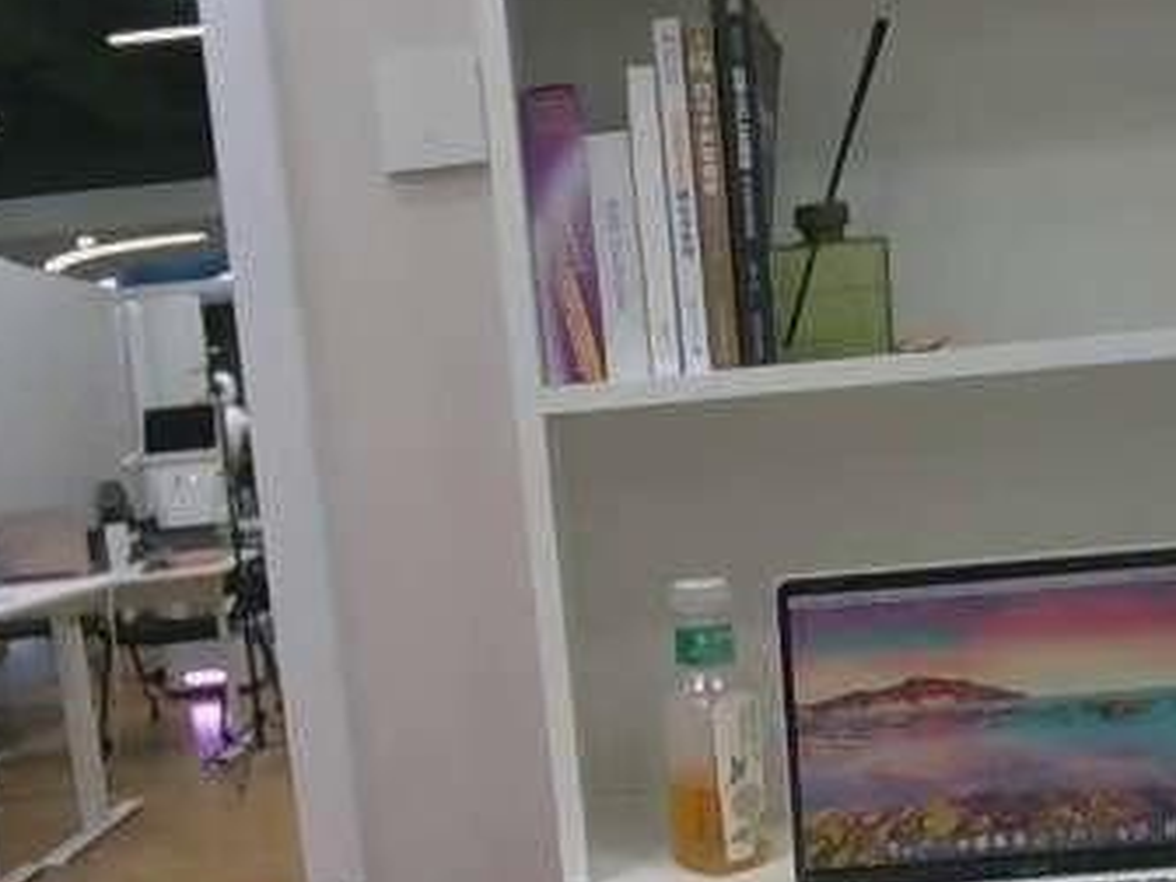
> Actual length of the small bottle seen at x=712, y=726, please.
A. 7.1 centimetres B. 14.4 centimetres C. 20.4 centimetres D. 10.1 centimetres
C
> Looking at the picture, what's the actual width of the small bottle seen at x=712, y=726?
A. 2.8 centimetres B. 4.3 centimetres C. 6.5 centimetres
C
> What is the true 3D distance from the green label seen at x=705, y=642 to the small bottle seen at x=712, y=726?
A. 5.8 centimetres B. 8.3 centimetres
A
